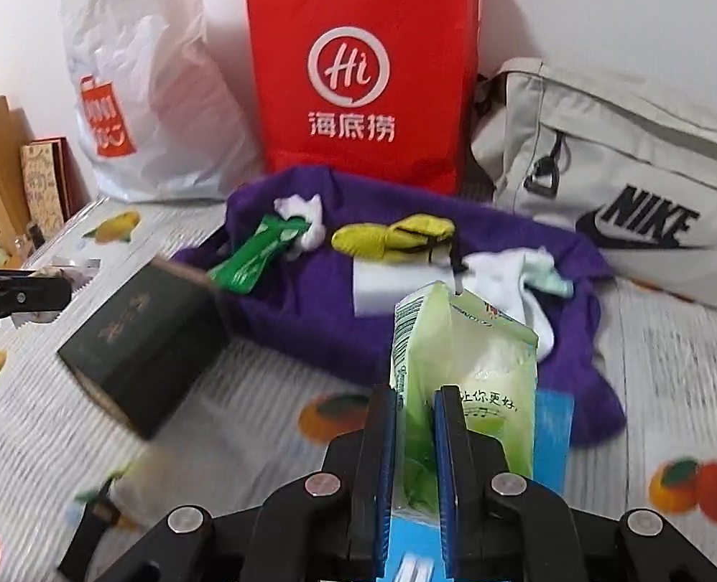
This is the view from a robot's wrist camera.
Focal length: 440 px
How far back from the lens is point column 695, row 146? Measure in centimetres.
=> Maybe 30 cm.
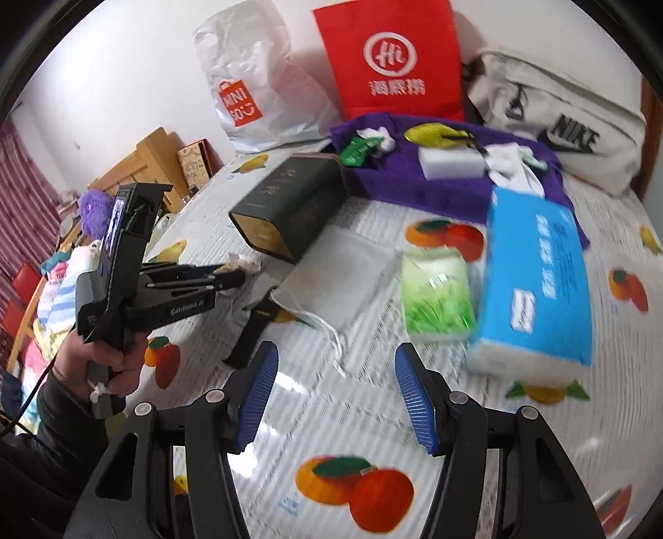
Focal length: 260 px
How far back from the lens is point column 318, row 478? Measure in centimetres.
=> Maybe 14 cm.
